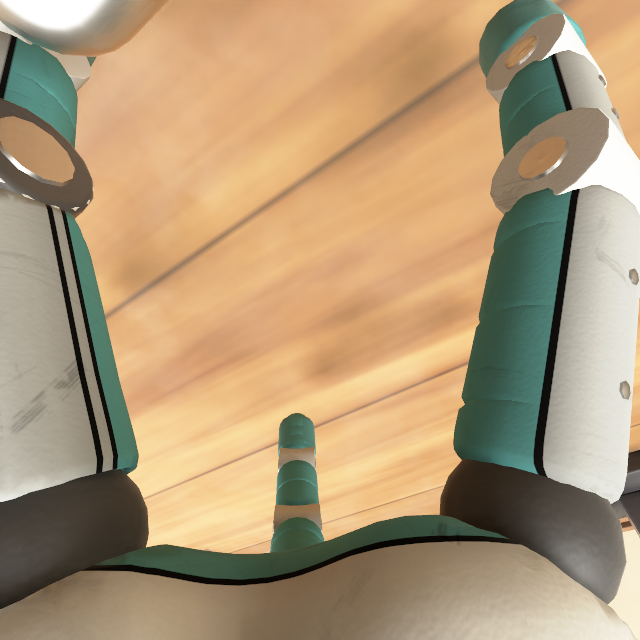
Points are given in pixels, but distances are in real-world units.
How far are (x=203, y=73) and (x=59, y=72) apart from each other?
0.212ft

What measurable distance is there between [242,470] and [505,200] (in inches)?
11.03

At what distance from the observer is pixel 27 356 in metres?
0.04

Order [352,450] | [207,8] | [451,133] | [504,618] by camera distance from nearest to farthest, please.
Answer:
[504,618] < [207,8] < [451,133] < [352,450]

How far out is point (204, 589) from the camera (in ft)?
0.13

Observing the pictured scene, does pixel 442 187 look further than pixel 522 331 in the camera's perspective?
Yes

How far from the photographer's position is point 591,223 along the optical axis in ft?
0.16

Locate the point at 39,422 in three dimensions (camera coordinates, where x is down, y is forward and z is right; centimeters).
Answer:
(1.0, 4.0, -2.8)

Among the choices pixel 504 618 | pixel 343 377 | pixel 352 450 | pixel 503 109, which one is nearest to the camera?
pixel 504 618

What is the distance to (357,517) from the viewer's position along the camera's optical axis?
363mm

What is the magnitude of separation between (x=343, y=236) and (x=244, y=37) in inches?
2.97

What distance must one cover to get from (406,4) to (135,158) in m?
0.10

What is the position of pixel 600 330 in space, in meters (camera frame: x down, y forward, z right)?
(0.001, 0.045, 0.032)

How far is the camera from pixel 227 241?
16.2 centimetres

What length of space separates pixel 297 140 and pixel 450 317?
11.4 cm

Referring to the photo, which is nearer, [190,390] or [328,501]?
[190,390]

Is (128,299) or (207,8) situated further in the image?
(128,299)

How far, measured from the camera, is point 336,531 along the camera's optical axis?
0.38 metres

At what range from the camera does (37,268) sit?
0.05 meters

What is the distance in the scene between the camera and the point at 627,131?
140 mm

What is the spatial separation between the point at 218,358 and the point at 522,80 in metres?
0.18

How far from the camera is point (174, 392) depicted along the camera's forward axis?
0.23 m

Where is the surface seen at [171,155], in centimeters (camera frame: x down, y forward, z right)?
(-5.8, 13.8, -5.2)
